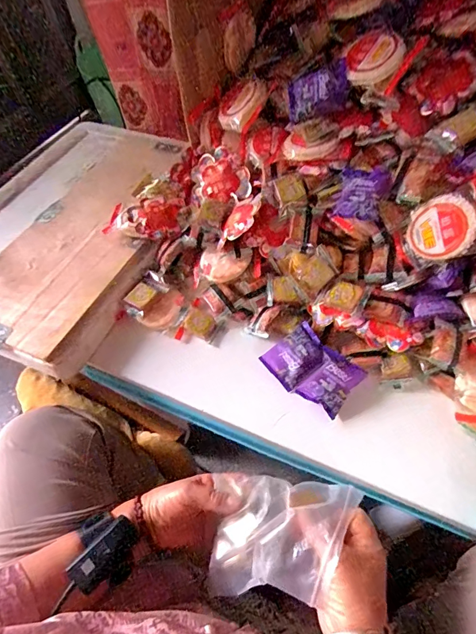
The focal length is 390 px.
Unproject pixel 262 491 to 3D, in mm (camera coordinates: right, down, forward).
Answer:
(27, 190, 399)

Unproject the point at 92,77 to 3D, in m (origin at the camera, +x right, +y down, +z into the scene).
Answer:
(-0.422, -0.689, 1.240)

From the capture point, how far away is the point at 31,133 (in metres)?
1.459

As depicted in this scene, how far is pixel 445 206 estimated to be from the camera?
491 millimetres

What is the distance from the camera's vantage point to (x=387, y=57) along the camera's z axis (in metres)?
0.541

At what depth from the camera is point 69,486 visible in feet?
1.456

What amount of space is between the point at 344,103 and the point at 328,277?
23.3 centimetres

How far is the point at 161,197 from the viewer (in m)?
0.692

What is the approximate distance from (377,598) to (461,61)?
646 millimetres

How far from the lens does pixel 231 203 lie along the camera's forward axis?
0.644 meters

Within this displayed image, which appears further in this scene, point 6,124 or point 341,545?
point 6,124

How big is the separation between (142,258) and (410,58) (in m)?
0.454

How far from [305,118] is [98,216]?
1.256ft

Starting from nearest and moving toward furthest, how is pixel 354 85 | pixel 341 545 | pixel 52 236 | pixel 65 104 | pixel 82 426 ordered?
pixel 341 545 → pixel 82 426 → pixel 354 85 → pixel 52 236 → pixel 65 104

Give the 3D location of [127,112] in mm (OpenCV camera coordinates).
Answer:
(-318, -581, 1216)

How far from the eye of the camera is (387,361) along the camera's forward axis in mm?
503

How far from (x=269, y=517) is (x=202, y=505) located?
77 millimetres

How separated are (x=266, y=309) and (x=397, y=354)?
189 mm

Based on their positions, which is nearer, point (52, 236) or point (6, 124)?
point (52, 236)

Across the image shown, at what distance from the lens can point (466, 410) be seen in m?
0.447

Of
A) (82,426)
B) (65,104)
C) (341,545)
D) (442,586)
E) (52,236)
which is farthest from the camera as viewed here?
(65,104)

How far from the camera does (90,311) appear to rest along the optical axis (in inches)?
23.15

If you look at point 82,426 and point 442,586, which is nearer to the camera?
point 442,586
